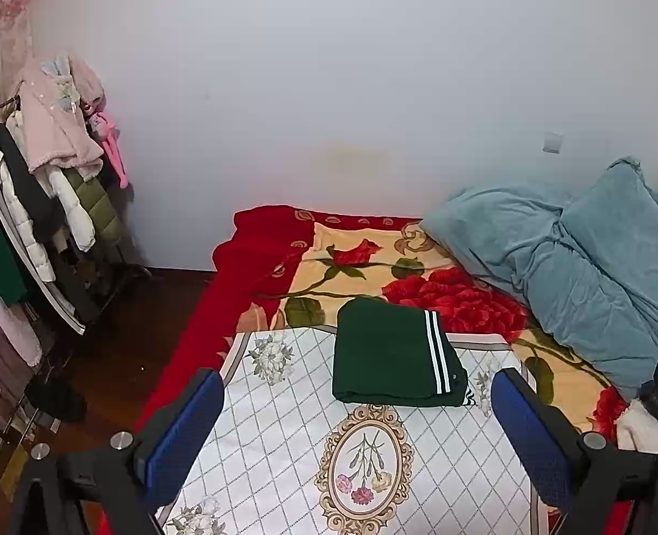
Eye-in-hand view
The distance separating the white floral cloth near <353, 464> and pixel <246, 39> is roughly 1.422 metres.
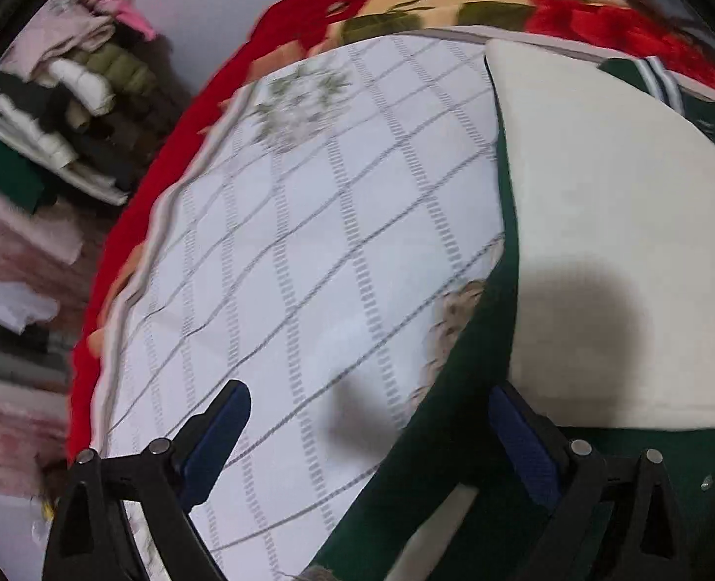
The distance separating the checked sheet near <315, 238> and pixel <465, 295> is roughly 0.112 metres.
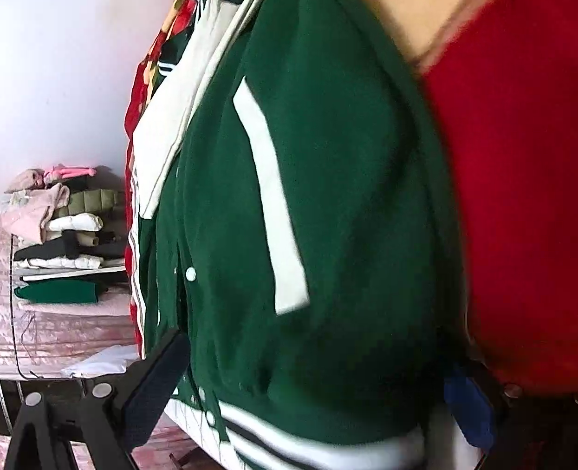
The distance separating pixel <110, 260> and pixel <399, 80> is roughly 1.888 metres.
